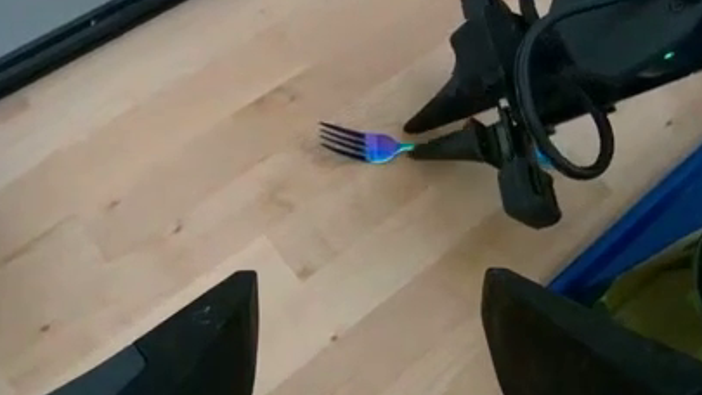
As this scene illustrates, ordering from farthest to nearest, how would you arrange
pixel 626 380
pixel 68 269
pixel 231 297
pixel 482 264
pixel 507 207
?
pixel 482 264 → pixel 68 269 → pixel 507 207 → pixel 231 297 → pixel 626 380

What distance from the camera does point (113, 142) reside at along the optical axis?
42.1 cm

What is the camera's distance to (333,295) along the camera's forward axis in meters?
0.407

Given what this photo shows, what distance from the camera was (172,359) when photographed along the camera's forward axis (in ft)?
0.220

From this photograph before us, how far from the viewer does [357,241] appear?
0.423 meters

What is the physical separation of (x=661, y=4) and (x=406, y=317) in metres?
0.251

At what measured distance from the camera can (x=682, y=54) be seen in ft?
0.876

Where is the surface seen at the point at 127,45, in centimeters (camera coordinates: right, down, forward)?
(-18.3, -12.4, 44.8)

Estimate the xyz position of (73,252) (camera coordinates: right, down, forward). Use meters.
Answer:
(-0.199, 0.039, 0.390)

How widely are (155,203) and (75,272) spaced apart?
0.241 ft

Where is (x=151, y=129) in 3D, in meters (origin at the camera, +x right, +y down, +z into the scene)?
(-0.156, -0.053, 0.429)

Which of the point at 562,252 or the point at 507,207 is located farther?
the point at 562,252

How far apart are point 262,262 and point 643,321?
24.5 cm

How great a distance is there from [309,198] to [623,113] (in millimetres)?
287

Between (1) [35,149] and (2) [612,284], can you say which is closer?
(2) [612,284]

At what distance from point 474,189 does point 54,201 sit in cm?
31.9

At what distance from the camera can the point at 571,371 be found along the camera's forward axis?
7.6 centimetres

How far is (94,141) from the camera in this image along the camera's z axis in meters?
0.419

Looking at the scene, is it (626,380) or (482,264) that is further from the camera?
(482,264)

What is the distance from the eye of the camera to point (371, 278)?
0.415 m

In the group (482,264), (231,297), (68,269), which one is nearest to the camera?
(231,297)

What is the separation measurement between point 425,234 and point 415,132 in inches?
3.23

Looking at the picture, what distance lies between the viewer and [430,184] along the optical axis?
0.448 meters
